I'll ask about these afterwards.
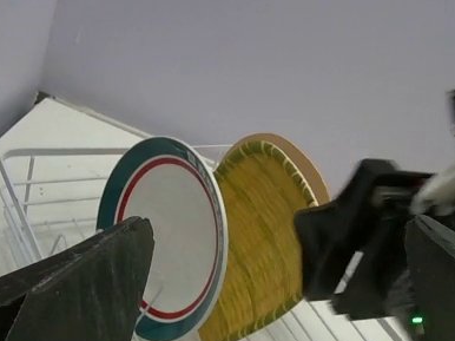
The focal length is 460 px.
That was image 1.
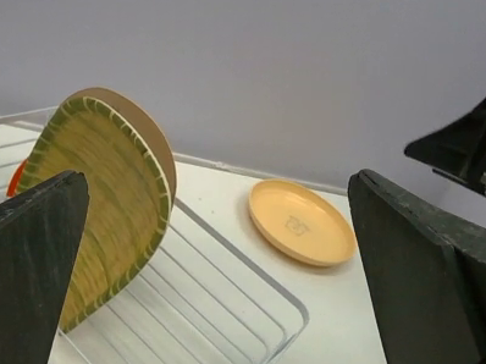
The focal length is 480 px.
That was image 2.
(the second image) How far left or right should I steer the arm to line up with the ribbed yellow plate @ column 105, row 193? 119 mm left
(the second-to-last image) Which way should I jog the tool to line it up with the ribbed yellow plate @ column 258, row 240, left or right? Left
